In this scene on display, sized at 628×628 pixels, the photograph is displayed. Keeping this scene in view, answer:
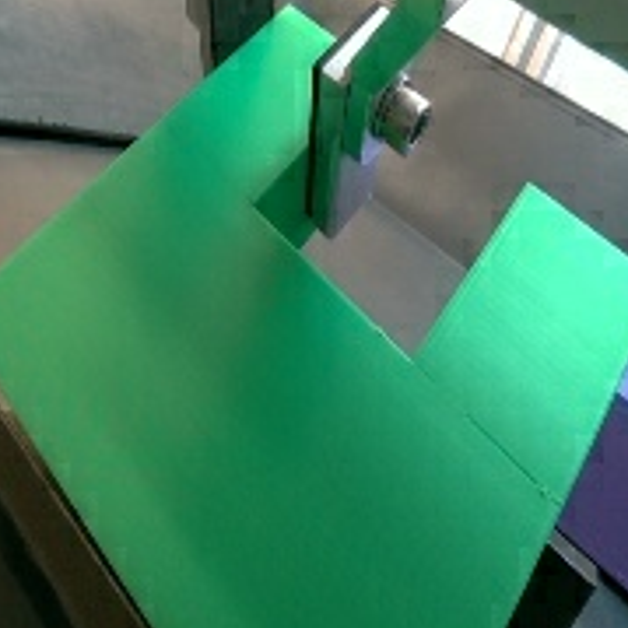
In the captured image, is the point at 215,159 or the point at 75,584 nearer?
the point at 75,584

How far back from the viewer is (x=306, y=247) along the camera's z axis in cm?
36.1

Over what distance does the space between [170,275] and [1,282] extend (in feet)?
0.112

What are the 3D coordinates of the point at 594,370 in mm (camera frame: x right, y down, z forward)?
(51, 7, 105)

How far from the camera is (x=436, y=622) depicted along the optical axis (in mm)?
87

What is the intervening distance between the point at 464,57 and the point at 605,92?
0.495 ft

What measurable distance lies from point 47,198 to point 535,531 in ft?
0.715

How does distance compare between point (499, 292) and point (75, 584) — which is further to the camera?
point (499, 292)

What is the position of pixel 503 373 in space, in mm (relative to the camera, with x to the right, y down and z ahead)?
(34, 8, 103)

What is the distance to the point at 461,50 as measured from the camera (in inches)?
21.50

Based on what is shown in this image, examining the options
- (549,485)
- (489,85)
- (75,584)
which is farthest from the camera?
(489,85)

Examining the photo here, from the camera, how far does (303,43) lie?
0.135 metres

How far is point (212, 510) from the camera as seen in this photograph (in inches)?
3.53

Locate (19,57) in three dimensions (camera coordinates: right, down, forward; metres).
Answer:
(-0.152, -0.099, 0.262)

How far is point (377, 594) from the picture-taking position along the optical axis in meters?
0.087

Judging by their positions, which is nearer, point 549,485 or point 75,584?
point 75,584

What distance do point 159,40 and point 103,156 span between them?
99mm

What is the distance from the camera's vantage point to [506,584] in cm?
8.9

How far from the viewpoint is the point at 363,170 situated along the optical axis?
0.447 ft

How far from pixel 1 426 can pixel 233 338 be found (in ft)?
0.133

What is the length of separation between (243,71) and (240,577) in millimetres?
87

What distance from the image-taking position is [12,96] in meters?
0.255

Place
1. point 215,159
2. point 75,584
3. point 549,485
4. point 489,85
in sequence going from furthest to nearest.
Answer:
point 489,85, point 215,159, point 549,485, point 75,584
